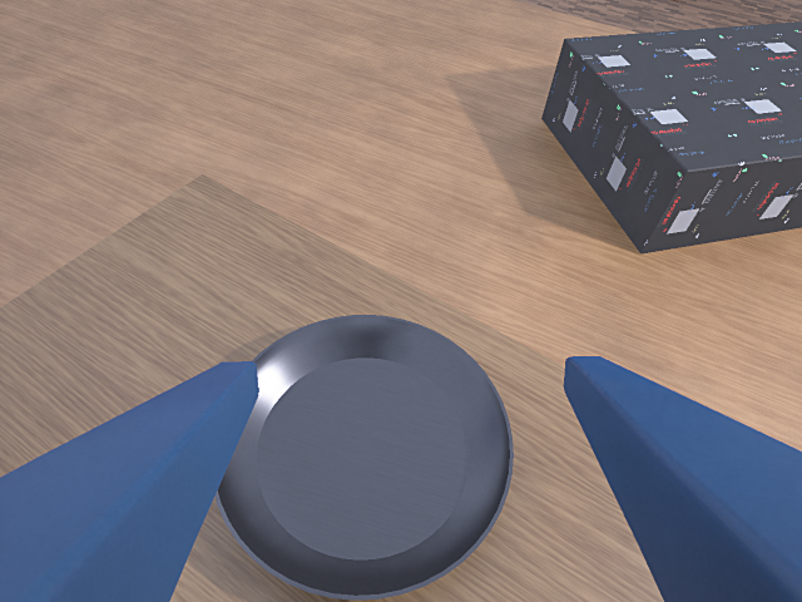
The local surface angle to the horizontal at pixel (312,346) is 41 degrees.
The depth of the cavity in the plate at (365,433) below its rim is 1.5 centimetres.
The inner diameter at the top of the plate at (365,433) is 13.7 centimetres.
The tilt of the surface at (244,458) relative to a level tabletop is 38 degrees.
